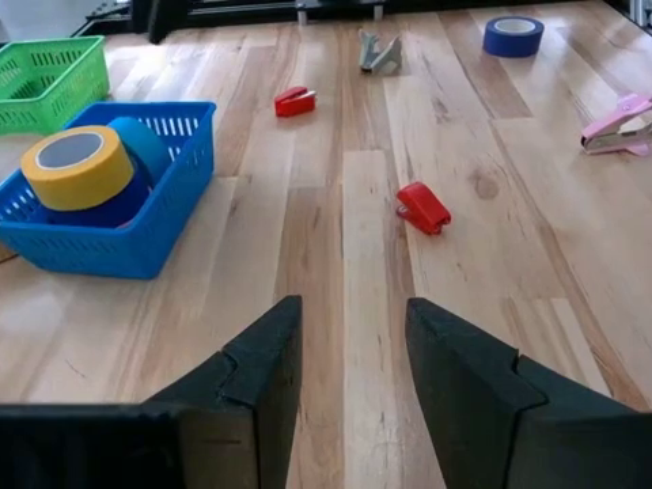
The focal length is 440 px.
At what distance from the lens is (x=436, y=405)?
3.44 inches

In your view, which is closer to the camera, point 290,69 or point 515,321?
point 515,321

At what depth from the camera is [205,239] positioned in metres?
0.33

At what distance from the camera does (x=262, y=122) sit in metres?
0.46

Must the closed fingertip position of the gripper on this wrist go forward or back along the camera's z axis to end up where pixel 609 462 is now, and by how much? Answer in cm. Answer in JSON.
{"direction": "back", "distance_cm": 6.6}

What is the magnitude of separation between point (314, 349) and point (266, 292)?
0.06 m

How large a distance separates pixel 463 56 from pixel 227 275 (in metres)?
0.42

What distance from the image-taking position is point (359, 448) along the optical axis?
0.21 m

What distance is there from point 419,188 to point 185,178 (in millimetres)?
170

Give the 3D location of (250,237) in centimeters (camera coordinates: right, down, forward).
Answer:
(-5.6, -0.5, 32.8)

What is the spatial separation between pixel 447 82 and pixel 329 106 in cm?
13.9

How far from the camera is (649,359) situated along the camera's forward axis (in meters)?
0.23

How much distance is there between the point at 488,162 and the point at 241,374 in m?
0.36

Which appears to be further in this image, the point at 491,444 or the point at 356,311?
the point at 356,311

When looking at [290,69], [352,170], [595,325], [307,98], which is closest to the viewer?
[595,325]

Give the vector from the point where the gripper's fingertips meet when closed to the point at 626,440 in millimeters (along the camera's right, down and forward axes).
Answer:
(19, -2, -68)

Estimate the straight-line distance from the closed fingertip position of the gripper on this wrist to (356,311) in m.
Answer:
0.16

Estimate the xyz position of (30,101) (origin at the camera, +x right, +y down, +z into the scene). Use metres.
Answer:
(-0.262, -0.127, 0.385)

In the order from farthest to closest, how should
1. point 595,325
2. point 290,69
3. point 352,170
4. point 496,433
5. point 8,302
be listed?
point 290,69, point 352,170, point 8,302, point 595,325, point 496,433

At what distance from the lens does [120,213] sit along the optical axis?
11.67 inches

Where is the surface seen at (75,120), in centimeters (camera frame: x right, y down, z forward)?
(-20.5, -10.2, 35.6)

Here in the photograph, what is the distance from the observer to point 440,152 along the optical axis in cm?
39.2

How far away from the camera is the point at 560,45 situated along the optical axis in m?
0.55

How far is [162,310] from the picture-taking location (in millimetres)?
283

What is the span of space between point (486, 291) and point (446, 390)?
209 millimetres

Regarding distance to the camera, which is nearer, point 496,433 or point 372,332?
point 496,433

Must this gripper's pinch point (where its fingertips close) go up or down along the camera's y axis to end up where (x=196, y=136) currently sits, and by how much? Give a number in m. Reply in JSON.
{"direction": "up", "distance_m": 0.101}
